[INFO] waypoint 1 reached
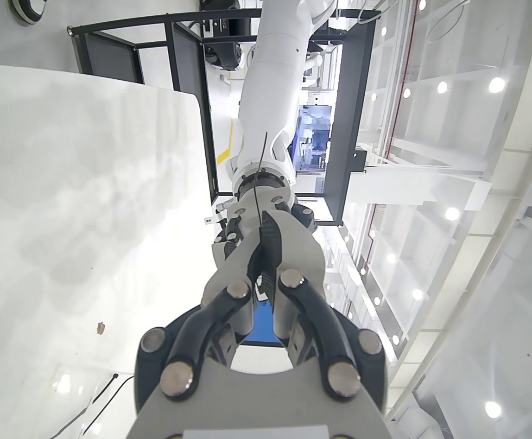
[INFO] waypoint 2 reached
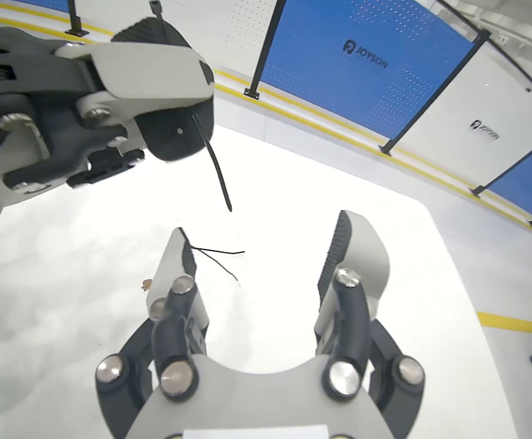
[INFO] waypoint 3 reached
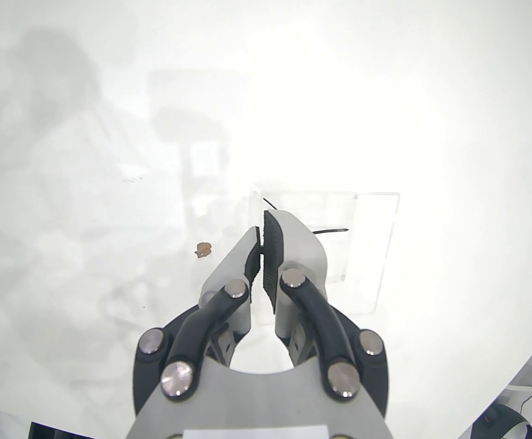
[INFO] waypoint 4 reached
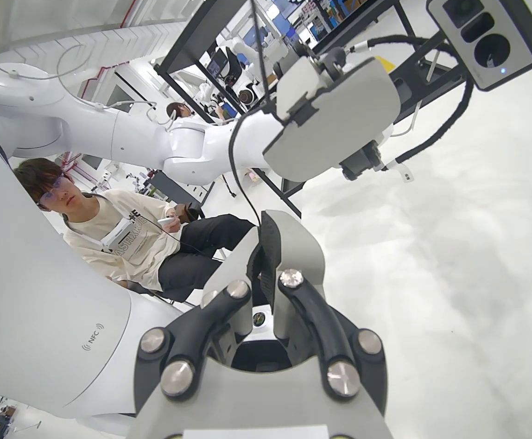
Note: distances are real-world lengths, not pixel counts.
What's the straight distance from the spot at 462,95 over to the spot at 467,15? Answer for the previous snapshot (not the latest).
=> 7 centimeters
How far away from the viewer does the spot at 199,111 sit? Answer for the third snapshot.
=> 15 centimeters
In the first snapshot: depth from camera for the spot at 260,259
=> 11 centimeters
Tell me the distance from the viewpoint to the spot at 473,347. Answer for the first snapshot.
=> 235 centimeters
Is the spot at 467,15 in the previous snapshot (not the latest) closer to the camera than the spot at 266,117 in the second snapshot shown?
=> yes
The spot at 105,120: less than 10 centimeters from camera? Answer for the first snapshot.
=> no
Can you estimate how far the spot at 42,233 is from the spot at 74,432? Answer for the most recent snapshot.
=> 233 centimeters
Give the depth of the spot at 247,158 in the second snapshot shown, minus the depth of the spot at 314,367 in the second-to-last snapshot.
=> 37 centimeters
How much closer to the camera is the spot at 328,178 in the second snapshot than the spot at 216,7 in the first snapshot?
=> 77 centimeters
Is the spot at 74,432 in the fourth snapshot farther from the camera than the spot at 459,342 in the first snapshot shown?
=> no
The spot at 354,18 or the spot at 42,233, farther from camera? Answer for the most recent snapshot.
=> the spot at 354,18
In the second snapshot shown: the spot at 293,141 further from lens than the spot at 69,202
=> yes
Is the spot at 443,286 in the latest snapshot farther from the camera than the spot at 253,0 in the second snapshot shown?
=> no
